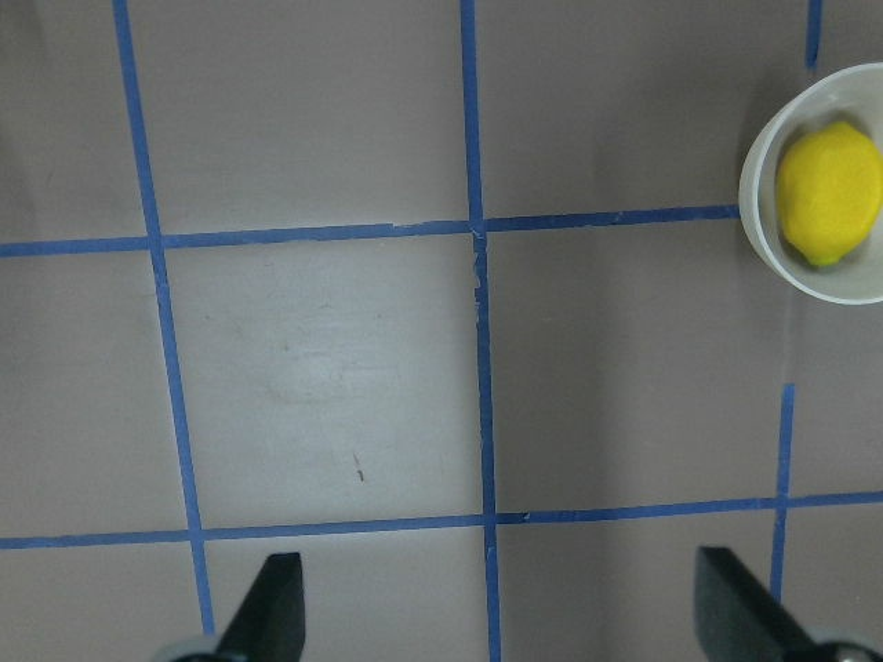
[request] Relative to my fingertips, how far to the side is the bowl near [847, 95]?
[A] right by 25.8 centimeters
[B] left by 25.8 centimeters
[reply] [A] right by 25.8 centimeters
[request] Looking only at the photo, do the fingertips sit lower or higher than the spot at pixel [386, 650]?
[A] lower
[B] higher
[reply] [B] higher
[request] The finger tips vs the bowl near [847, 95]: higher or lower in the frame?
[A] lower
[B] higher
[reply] [A] lower
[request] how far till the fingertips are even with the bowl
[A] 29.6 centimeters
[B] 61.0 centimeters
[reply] [A] 29.6 centimeters
